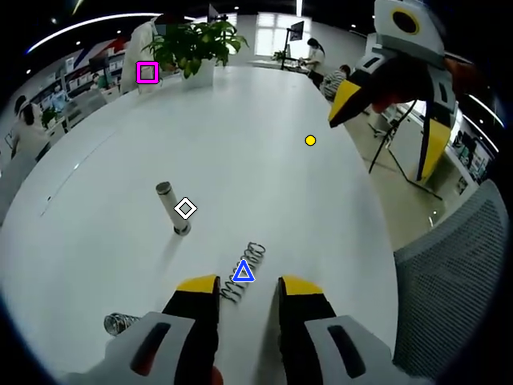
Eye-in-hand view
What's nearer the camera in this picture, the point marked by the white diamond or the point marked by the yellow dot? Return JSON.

{"result": "point marked by the white diamond"}

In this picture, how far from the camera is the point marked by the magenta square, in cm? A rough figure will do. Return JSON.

{"result_cm": 51}

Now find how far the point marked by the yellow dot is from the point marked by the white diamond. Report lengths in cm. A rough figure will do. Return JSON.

{"result_cm": 24}

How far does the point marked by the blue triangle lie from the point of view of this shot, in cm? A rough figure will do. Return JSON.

{"result_cm": 13}

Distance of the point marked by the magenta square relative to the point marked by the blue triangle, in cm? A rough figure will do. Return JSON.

{"result_cm": 90}

